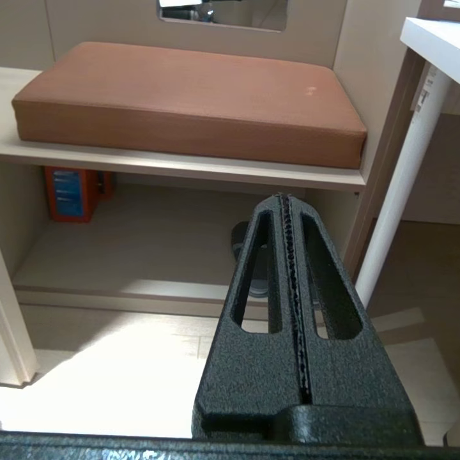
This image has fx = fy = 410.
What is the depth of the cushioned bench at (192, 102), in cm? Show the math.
Physical span ≈ 66.2 cm
Edge pixels: (23, 87), (359, 117)
Span in pixels = sqrt((359 - 23)^2 + (117 - 87)^2) = 337 px
Depth = focal length * physical span / span in pixels = 410 * 66.2 / 337 = 80.5 cm
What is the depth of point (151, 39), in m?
1.112
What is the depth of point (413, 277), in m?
1.237
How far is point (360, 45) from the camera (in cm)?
90.1
